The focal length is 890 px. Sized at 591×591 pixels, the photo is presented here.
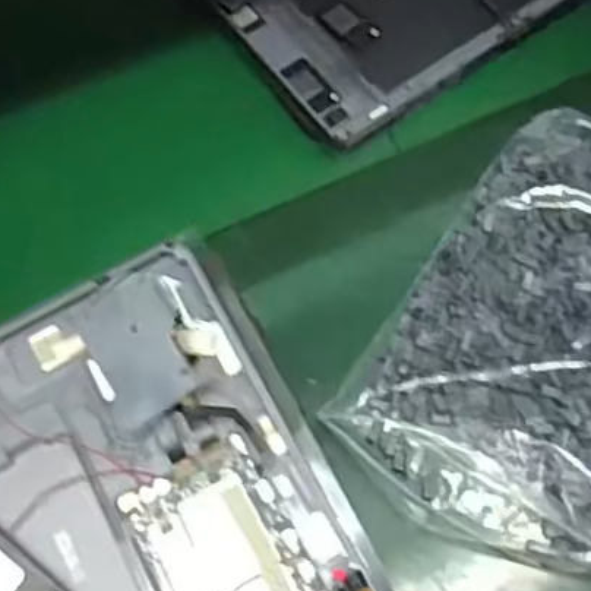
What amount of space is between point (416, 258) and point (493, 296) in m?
0.045

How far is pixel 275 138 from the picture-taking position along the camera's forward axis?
494 mm

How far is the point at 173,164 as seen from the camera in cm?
50.3

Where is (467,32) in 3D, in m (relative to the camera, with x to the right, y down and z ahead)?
(0.098, -0.150, 0.504)

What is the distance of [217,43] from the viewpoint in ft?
1.713

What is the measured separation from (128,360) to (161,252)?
0.039m

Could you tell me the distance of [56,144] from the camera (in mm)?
519

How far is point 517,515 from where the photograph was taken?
0.404m

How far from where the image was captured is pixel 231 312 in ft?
0.983

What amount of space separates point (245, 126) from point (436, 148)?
0.354 feet

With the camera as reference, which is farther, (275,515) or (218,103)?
(218,103)

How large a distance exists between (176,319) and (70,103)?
0.915 ft

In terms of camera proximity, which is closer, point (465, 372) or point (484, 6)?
point (465, 372)

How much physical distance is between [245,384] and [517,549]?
0.174 metres

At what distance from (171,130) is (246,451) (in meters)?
0.274

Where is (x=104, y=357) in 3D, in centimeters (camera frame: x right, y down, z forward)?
(-6.3, 2.0, 29.5)

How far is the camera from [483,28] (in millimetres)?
505

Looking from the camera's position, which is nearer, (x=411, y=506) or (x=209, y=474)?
(x=209, y=474)

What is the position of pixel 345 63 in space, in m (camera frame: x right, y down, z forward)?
(0.029, -0.132, 0.504)

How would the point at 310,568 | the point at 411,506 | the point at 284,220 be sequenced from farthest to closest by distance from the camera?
the point at 284,220
the point at 411,506
the point at 310,568

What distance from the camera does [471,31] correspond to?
504mm

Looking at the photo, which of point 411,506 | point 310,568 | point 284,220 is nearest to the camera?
point 310,568

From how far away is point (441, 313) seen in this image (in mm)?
431
